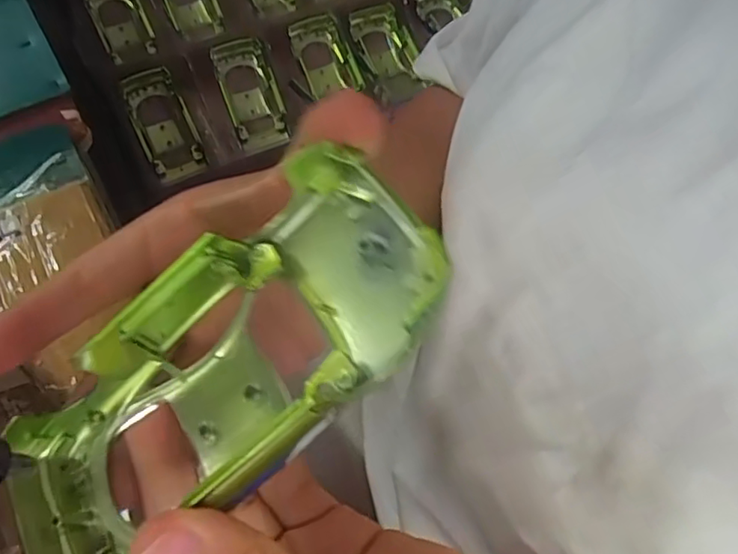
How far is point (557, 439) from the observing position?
0.661ft

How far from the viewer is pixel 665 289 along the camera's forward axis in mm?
182

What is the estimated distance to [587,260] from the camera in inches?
7.77

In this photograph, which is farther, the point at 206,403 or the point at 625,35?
the point at 625,35

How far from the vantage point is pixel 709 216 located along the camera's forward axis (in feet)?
0.56

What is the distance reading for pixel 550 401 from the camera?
206 millimetres

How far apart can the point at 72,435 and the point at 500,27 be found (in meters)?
0.26

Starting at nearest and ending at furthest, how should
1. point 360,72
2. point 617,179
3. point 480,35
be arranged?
point 617,179
point 480,35
point 360,72

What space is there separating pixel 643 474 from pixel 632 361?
31 mm

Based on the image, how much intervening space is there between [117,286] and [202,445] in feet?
0.18

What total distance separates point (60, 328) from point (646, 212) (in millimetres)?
179

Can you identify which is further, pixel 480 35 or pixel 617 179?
pixel 480 35

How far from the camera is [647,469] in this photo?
176 millimetres

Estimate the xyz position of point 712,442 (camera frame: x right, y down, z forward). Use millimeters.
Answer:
(87, 42, 167)

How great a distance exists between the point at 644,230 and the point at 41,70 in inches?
10.93

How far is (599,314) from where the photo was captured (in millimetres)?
195

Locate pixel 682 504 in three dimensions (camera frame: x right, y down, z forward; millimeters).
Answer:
(80, 58, 167)

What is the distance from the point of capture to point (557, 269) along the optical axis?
204 millimetres

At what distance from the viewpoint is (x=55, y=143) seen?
264 mm

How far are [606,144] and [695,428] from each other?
0.282 feet

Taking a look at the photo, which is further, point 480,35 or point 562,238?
point 480,35

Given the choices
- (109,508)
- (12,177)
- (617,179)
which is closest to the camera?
(109,508)

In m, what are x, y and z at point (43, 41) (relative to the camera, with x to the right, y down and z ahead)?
(-0.171, -0.124, 0.291)
